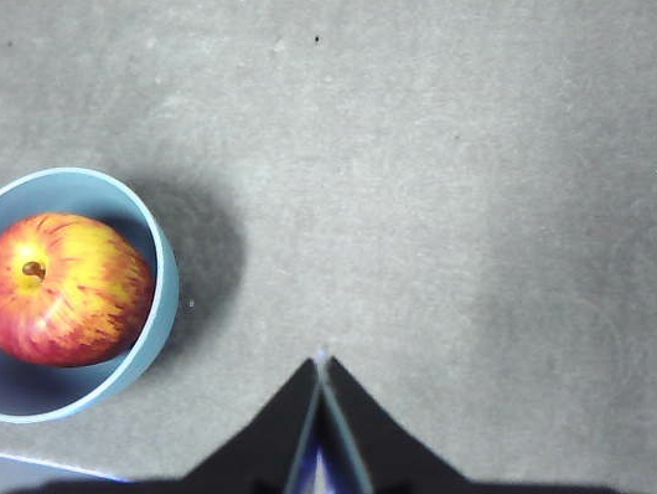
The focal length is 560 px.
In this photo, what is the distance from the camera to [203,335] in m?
0.29

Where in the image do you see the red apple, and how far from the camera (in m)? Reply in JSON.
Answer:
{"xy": [63, 289], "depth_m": 0.246}

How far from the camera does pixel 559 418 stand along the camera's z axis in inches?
9.81

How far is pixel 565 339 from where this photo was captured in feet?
0.85

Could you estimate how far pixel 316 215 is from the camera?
0.30m

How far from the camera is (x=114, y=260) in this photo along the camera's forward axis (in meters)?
0.26

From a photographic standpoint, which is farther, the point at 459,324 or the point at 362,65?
the point at 362,65

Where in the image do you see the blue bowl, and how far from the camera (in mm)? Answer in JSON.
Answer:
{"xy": [163, 294], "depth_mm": 255}

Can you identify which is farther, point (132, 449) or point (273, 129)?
point (273, 129)

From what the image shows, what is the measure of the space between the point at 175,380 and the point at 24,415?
0.07 m

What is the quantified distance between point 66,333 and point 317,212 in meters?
0.14

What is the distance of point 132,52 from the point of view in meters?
0.36

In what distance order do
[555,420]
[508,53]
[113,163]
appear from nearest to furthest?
[555,420] → [508,53] → [113,163]

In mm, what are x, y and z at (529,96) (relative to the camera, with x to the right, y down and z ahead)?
(105, -78, 296)

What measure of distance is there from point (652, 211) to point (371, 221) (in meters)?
0.13

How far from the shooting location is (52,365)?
259mm

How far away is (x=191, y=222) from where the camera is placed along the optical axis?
0.32 m

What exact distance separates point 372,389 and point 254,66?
7.88 inches

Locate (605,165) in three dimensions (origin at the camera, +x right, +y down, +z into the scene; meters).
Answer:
(0.136, -0.040, 0.278)
